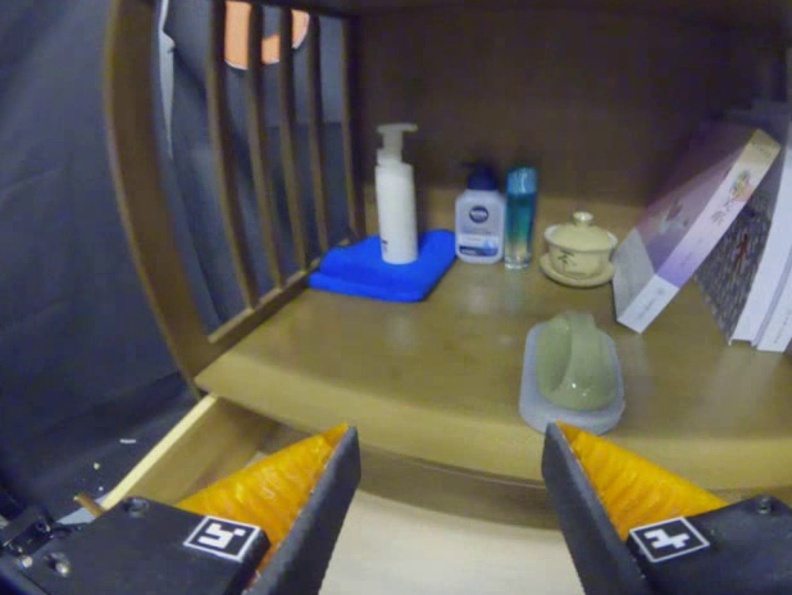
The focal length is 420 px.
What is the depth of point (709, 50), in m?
0.336
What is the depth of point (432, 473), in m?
0.352
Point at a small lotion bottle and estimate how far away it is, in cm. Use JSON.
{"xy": [479, 226], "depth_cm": 49.3}
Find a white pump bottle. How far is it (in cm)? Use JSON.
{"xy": [396, 210], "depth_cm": 46.3}
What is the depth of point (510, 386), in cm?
31.2
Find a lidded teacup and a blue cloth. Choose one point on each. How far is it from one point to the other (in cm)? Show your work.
Lidded teacup: at (581, 249), depth ≈ 42.3 cm
Blue cloth: at (379, 268), depth ≈ 45.1 cm
Gap across the image ≈ 21.4 cm
Depth gap = 45.1 − 42.3 = 2.8 cm
Distance = √(gap across the image² + depth gap²) = √(21.4² + 2.8²) = 21.6 cm
